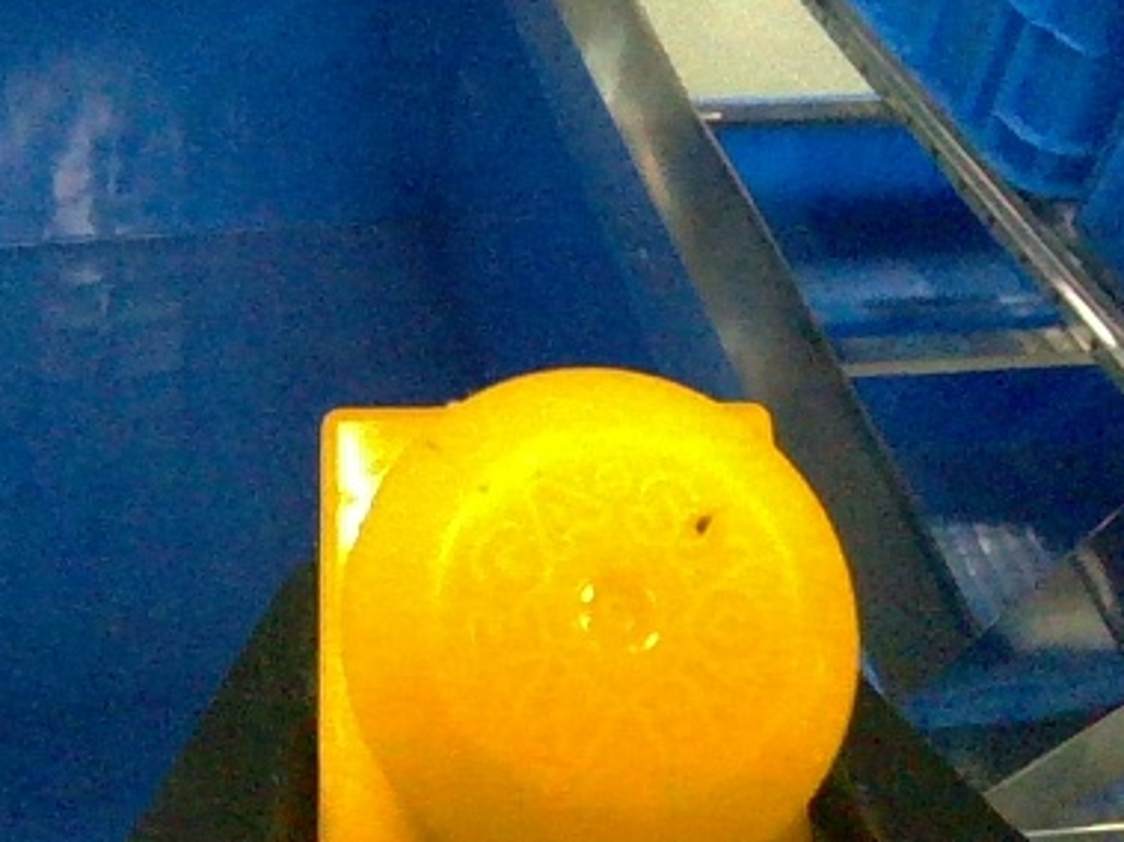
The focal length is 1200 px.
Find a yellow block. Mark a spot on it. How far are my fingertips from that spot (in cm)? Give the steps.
Where the fingertips would meet: at (505, 620), depth ~ 10.0 cm
Yellow block: at (591, 671), depth ~ 6.2 cm
Ahead = object depth - fingertip depth = 6.2 - 10.0 = -3.8 cm
Right of the fingertips ~ 0.1 cm
Down from the fingertips ~ -0.6 cm
Distance = sqrt(ahead**2 + right**2 + down**2) = sqrt((-3.8)**2 + 0.1**2 + (-0.6)**2) = 3.8 cm
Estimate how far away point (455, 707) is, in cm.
6.2
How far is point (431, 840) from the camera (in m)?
0.067
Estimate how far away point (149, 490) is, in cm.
46.8
